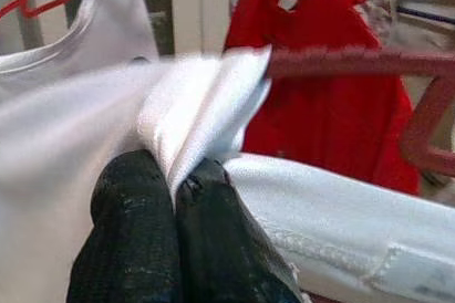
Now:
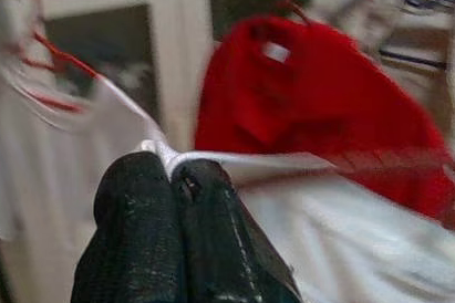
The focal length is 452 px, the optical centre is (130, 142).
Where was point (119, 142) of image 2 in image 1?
hidden
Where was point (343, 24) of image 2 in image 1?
out of view
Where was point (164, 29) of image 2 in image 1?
out of view
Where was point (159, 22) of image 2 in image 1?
out of view
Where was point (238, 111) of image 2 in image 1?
hidden
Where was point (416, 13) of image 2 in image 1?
out of view
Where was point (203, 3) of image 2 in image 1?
out of view
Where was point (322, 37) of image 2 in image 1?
out of view
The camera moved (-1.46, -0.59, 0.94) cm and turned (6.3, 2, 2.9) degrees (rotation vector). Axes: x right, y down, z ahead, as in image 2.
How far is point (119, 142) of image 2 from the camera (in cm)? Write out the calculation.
Same point in image 1: hidden, so can't triangulate
Depth by eye ≈ 46.9 cm
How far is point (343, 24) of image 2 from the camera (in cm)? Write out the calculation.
Same point in image 1: out of view, so can't triangulate
Depth by eye ≈ 58.5 cm
